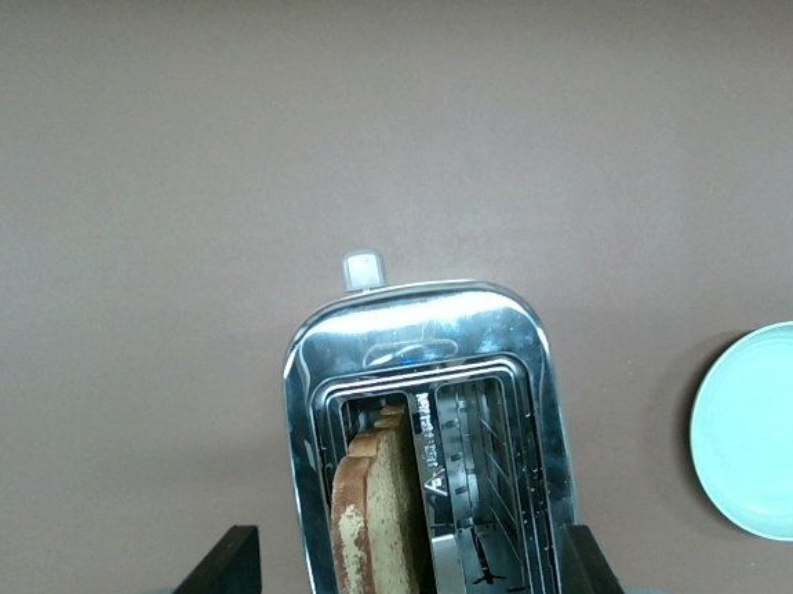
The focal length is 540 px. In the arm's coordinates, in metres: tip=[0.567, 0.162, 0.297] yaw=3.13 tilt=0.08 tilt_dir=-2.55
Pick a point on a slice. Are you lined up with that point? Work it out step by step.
Slice: at (378, 527)
Going straight down, the gripper lands at: (412, 443)
Offset right in the image: about -0.018 m
Offset up in the image: about -0.034 m
Image right, in the arm's axes = (cos(yaw), sin(yaw)) = (cos(3.13), sin(3.13)) = (-1.000, 0.012)
Image up, in the arm's axes = (-sin(yaw), cos(yaw)) = (-0.012, -1.000)
Move = offset right * image right + offset up * image up = -0.018 * (-1.000, 0.012) + (-0.034) * (-0.012, -1.000) = (0.018, 0.034) m
Target = tip + move = (0.567, 0.162) + (0.018, 0.034) = (0.585, 0.196) m
Distance to move = sqrt(0.018^2 + 0.034^2) = 0.038 m
Lined up (within 0.02 m)? 0.038 >= 0.02, so no
